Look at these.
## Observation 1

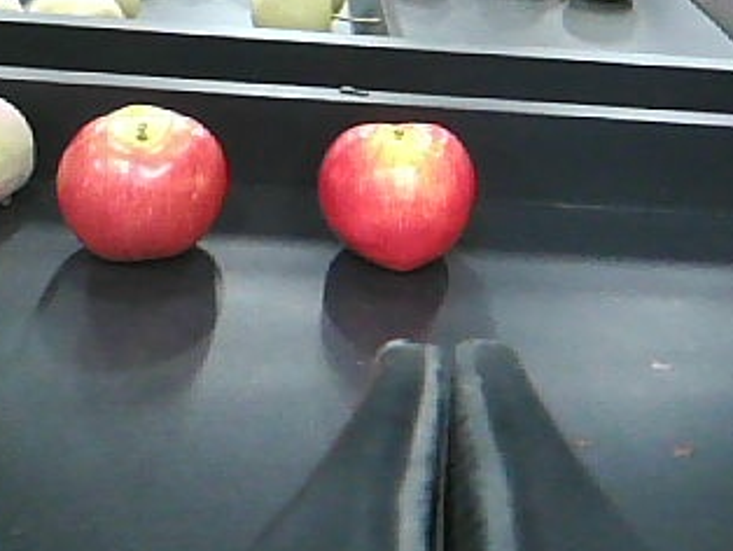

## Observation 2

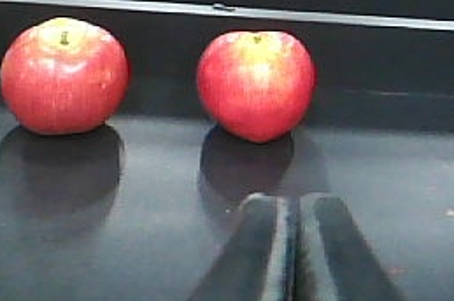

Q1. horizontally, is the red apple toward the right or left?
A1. left

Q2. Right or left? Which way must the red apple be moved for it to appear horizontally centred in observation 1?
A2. right

